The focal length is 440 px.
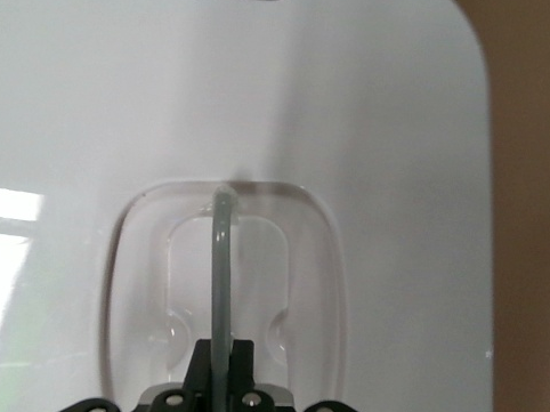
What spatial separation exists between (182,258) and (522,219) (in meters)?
0.31

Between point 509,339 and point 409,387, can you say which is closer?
point 409,387

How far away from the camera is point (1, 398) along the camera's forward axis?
0.662 feet

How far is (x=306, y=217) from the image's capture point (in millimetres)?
242

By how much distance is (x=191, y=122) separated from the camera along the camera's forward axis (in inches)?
9.02

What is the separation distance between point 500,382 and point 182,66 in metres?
0.38

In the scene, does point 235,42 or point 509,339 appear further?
point 509,339

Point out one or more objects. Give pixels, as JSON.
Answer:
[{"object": "clear handle", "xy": [223, 263]}]

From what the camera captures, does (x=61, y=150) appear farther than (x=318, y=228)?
No

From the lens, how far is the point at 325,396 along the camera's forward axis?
9.45 inches

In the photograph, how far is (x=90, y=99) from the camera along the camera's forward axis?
0.22 meters

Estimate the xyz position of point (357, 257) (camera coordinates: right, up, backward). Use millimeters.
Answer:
(45, -28, -246)

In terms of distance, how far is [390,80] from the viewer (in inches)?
9.79

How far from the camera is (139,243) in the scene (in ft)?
0.73

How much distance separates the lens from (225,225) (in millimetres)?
183

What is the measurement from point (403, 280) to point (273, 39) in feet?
0.49

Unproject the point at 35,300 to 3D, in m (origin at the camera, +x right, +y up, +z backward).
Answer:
(-0.118, -0.047, -0.211)

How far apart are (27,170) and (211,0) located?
12.7 cm
